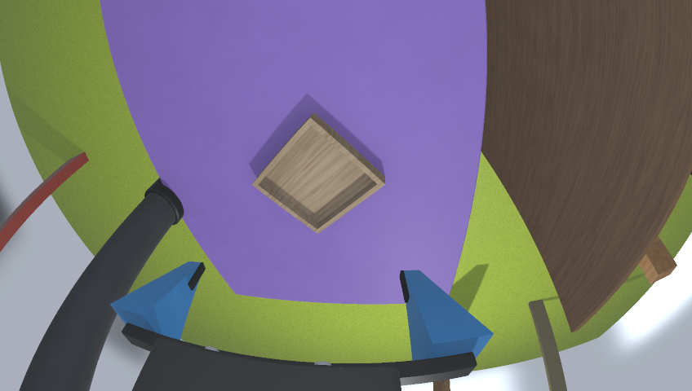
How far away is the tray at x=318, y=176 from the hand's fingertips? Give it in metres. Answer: 0.236 metres.
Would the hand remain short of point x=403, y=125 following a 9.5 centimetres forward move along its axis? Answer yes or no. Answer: Yes.
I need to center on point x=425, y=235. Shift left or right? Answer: Right.
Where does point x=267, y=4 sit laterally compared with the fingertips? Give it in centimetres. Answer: 6.3 centimetres left.
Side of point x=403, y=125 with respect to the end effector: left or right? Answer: Right.
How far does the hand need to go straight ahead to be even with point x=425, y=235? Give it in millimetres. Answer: 234 millimetres.
